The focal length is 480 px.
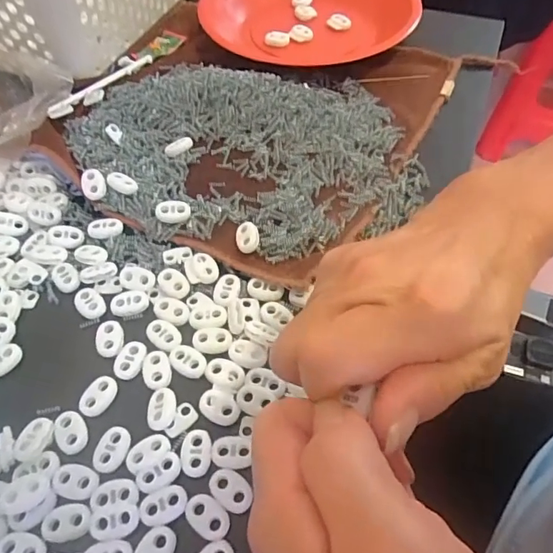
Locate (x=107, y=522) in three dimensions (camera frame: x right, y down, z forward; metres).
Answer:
(-0.078, 0.114, 0.224)

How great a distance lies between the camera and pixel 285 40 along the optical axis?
45.3cm

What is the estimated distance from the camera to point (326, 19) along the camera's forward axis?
473 mm

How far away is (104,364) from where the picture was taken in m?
0.280

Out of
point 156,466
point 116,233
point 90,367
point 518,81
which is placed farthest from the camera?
point 518,81

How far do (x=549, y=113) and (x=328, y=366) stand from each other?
4.848 ft

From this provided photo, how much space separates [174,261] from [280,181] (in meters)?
0.098

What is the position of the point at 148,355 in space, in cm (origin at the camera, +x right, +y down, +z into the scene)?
(-7.3, 4.5, 27.4)

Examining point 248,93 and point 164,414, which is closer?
point 164,414

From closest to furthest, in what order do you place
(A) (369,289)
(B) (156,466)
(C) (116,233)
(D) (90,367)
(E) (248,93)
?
1. (A) (369,289)
2. (B) (156,466)
3. (D) (90,367)
4. (C) (116,233)
5. (E) (248,93)

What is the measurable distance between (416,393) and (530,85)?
1.398 m

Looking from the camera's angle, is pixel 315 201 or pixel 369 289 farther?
pixel 315 201

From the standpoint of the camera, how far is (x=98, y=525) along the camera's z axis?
8.79 inches

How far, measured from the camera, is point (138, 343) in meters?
0.278

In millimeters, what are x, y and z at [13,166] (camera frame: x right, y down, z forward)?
(-199, -83, 365)

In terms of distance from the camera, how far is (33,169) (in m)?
0.362

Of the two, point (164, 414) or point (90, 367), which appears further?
point (90, 367)

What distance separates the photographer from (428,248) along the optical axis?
0.191 m

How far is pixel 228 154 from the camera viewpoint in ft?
1.204

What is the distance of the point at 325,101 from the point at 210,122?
0.307 feet

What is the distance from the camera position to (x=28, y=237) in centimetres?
33.5

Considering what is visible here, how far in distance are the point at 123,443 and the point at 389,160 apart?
0.839ft

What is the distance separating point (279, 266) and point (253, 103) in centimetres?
15.3
